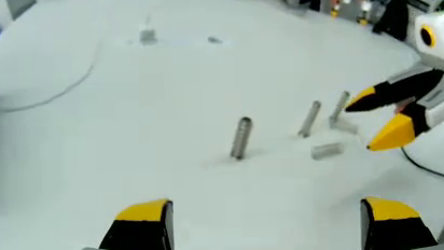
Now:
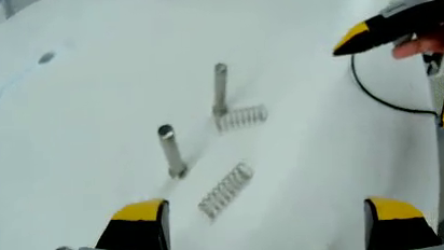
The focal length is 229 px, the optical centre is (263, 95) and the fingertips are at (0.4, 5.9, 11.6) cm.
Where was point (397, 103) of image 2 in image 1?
[434, 169]
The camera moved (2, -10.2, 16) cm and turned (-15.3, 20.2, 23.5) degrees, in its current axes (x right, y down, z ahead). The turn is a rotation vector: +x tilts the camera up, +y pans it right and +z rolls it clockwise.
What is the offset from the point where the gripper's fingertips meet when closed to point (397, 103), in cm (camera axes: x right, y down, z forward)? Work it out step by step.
Same point in image 1: (434, 169)
Lens distortion: too large to triangulate
Depth ≈ 29.1 cm
Right of the camera ≈ 19.3 cm
Down from the camera ≈ 1.2 cm
From the fingertips = (right, down, depth) − fingertips = (19.3, 1.2, 29.1) − (0.4, 5.9, 11.6) = (18.9, -4.7, 17.5) cm
Would closing now pinch that exact spot? no
